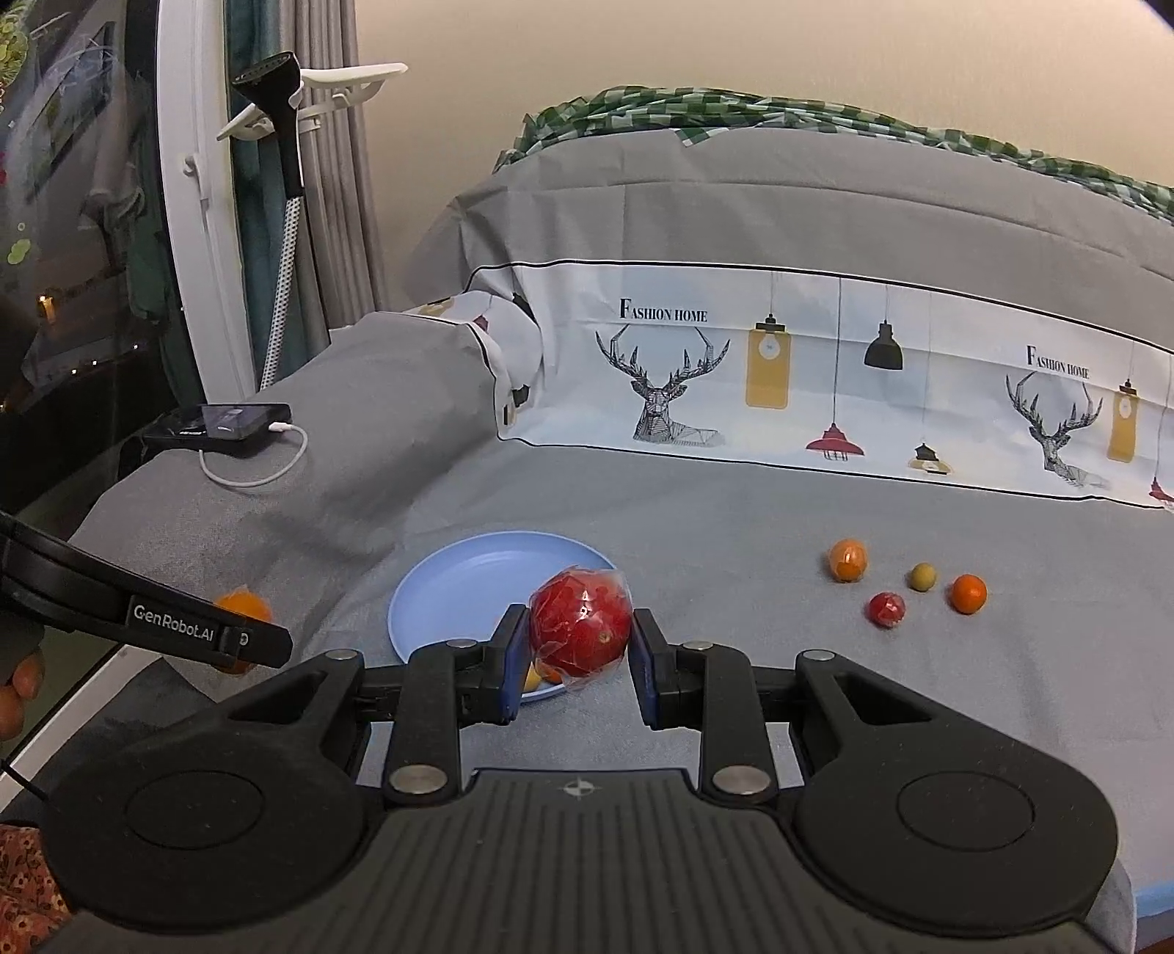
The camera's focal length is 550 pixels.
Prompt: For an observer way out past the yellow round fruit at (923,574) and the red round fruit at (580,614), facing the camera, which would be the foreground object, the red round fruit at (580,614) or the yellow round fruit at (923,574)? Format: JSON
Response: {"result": "the yellow round fruit"}

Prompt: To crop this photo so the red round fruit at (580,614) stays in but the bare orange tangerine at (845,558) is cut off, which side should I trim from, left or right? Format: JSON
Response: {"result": "right"}

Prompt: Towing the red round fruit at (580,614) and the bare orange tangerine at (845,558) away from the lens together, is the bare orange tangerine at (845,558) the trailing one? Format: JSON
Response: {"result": "no"}

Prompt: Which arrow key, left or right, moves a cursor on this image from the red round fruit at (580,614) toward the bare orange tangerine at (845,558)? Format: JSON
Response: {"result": "right"}

